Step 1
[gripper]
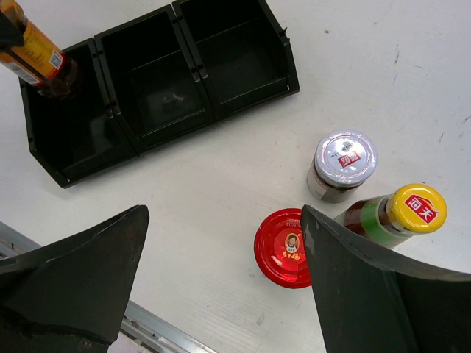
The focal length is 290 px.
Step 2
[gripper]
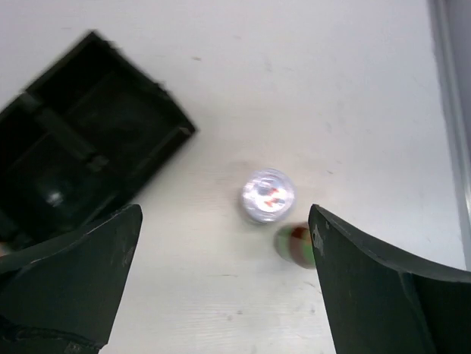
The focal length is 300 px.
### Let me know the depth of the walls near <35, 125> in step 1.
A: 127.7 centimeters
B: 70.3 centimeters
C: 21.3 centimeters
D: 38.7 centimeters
D

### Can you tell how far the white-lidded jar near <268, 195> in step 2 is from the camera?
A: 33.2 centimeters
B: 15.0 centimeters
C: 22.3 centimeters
A

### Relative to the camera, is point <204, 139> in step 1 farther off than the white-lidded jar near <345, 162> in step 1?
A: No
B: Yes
B

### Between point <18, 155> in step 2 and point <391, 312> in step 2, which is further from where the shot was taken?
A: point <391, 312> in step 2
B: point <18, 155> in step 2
B

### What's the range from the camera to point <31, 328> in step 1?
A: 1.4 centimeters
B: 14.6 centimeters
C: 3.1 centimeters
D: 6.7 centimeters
D

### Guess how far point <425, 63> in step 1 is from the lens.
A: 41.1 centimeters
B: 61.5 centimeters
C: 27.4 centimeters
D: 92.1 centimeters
A

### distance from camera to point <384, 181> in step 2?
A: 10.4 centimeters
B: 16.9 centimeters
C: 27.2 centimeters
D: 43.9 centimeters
D

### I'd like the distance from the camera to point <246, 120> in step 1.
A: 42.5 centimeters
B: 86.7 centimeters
A

